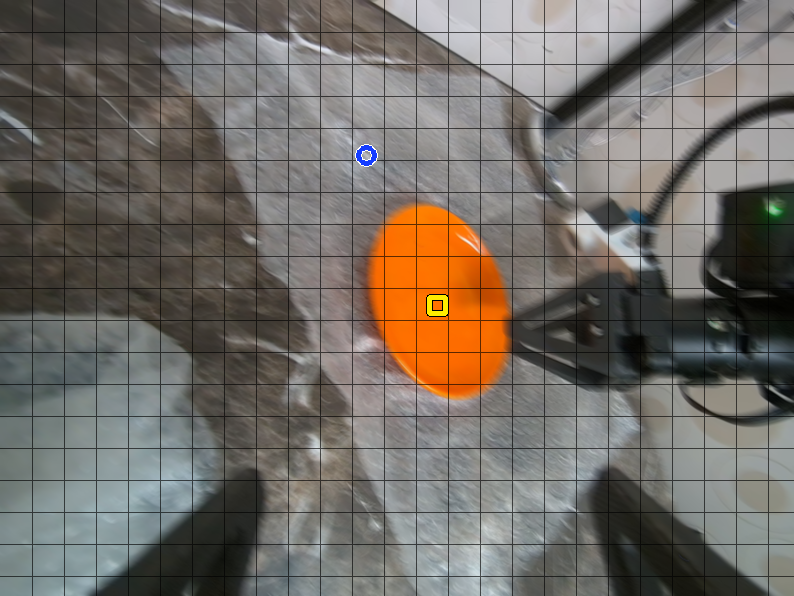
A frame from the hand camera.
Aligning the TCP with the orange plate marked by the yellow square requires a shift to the right.
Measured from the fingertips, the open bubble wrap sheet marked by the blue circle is 24.9 centimetres away.
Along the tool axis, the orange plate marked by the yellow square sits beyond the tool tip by 18.8 centimetres.
